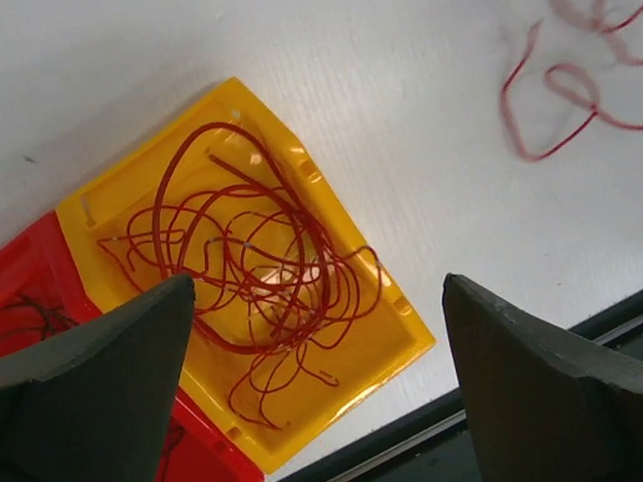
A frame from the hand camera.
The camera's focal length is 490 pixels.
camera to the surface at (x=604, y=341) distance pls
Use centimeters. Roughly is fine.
41 cm
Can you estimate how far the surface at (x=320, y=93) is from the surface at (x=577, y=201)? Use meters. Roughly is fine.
0.21 m
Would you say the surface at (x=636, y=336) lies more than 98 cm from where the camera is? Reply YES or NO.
NO
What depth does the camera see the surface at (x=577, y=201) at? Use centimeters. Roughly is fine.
36 cm
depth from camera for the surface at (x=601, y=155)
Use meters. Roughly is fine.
0.36 m
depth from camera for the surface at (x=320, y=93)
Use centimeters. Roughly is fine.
30 cm
